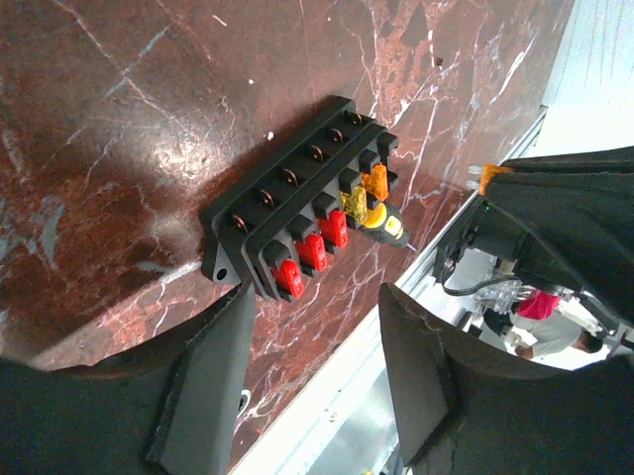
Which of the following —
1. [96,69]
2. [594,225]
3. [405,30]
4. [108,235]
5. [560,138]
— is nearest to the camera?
[96,69]

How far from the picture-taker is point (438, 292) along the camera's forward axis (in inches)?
20.73

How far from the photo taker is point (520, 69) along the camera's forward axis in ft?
1.38

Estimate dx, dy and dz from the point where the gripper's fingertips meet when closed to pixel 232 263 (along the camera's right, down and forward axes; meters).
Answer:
(-0.029, -0.008, 0.008)

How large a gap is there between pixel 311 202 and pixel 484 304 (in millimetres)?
824

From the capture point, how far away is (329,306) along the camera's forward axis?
0.27 meters

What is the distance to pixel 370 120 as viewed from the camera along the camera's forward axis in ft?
0.59

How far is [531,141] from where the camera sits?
645mm

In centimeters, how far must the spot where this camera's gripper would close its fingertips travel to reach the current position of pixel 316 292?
9.9

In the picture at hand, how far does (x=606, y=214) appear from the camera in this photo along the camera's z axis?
0.14 m

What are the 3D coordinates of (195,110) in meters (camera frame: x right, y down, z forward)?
(-0.041, -0.043, 0.128)

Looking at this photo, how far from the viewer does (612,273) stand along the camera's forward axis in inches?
5.87

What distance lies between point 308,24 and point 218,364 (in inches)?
5.13

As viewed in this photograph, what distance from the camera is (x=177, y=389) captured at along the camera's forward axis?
7.2 cm

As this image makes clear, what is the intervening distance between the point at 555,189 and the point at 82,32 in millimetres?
159

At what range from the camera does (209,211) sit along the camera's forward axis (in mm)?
146

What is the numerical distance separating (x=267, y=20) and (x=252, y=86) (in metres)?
0.02

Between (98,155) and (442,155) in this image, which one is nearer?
(98,155)

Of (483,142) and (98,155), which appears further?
(483,142)

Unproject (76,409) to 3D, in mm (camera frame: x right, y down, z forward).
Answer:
(-30, 21, 48)

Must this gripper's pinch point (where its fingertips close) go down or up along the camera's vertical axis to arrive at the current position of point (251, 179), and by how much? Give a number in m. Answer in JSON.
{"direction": "up", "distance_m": 0.041}

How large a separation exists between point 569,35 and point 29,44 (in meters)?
0.66

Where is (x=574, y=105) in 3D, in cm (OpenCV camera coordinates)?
(40.5, -21.2, 60.8)

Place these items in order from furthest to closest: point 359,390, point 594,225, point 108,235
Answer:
point 359,390, point 594,225, point 108,235

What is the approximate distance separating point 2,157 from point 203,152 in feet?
0.19

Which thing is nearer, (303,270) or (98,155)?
(98,155)

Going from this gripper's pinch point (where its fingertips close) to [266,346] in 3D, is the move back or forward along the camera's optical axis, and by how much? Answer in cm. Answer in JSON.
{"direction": "forward", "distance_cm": 7.5}
